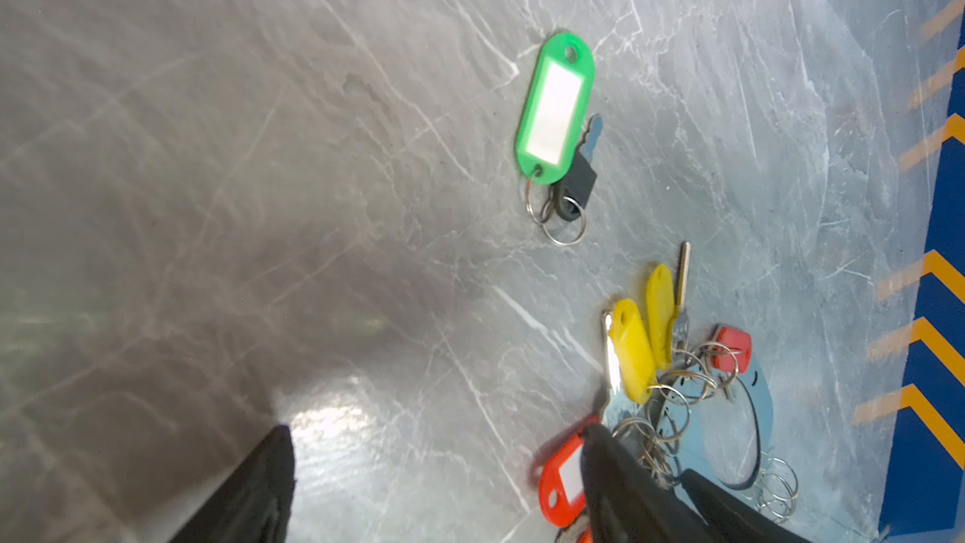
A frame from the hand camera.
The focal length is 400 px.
* **est. length of the green tag (centimetres):** 5
